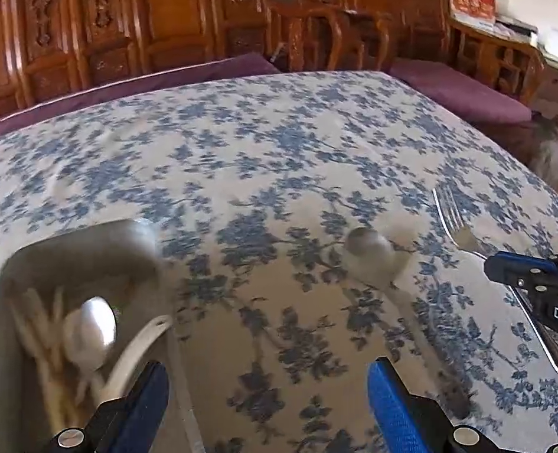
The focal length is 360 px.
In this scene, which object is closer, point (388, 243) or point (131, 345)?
point (131, 345)

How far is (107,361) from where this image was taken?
0.672 ft

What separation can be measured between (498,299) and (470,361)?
0.241ft

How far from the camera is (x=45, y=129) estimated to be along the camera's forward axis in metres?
0.516

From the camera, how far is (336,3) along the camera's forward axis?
1.200 meters

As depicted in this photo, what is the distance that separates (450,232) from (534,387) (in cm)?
16.4

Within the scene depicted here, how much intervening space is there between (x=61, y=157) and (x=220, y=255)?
31.6cm

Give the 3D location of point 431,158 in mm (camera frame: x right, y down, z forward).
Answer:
(192, -90, 427)

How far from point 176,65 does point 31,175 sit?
894mm

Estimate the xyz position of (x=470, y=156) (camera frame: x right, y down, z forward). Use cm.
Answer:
(26.2, -10.3, 44.5)

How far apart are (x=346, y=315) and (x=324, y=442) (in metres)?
0.093

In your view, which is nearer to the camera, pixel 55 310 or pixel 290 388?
pixel 290 388

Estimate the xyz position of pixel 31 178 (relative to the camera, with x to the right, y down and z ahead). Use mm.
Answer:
(-320, -74, 392)

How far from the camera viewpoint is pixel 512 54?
1032 mm

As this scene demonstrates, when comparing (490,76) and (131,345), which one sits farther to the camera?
(490,76)

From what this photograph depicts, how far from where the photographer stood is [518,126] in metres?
0.981

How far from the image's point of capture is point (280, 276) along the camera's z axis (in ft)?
0.884

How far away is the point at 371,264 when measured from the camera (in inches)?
11.06

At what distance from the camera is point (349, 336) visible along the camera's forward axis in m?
0.229

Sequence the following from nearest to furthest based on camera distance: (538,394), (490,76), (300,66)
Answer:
(538,394), (300,66), (490,76)

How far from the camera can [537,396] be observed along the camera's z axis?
18.6 centimetres

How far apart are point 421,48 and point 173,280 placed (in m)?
1.520

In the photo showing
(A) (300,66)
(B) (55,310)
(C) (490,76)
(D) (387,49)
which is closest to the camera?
(B) (55,310)
